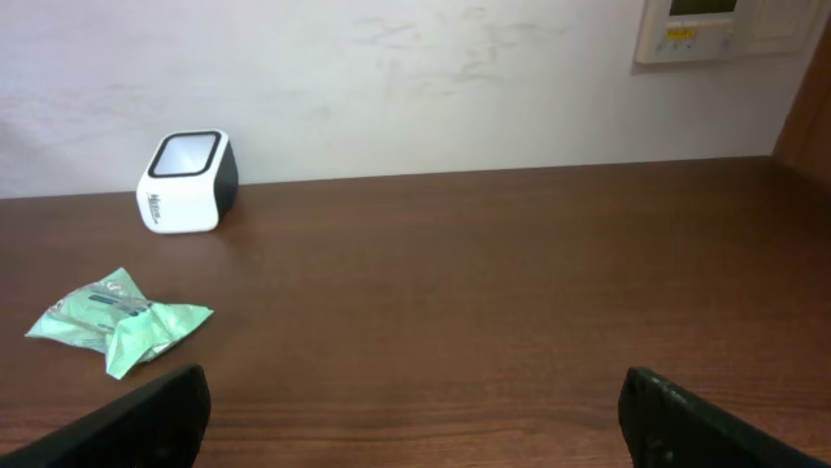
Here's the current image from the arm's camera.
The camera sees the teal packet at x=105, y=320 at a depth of 0.325 m.
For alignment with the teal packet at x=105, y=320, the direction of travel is left.
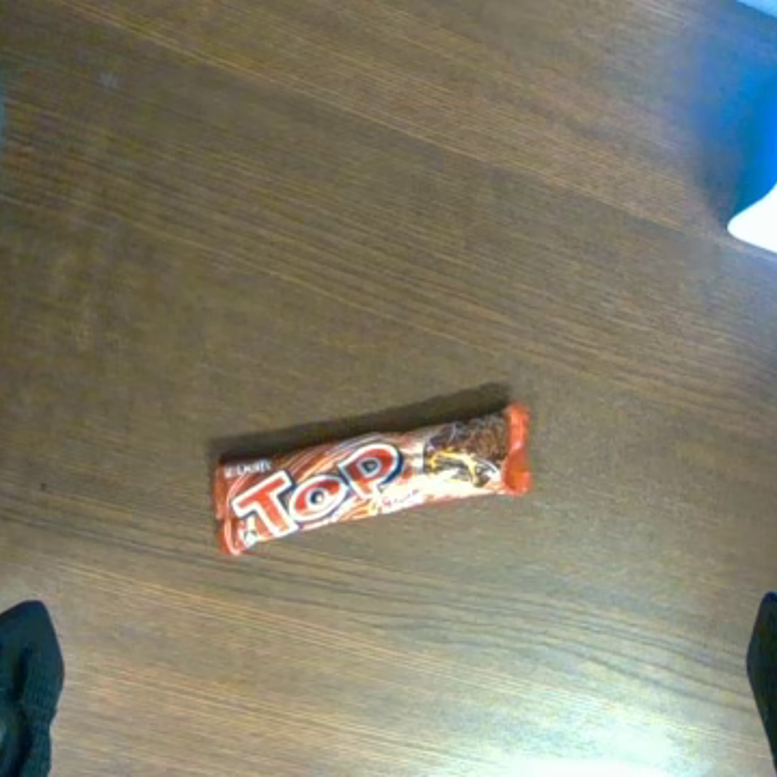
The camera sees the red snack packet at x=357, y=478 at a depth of 0.382 m.
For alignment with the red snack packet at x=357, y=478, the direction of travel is left.
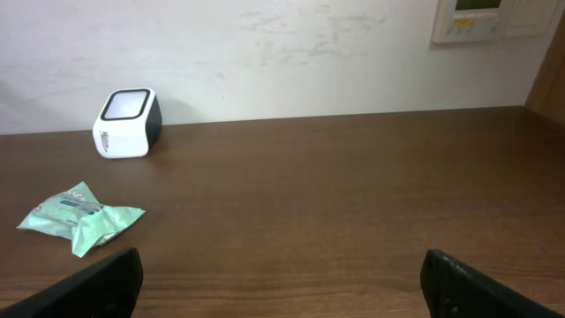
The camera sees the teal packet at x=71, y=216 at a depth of 0.324 m.
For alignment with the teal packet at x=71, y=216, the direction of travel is left.
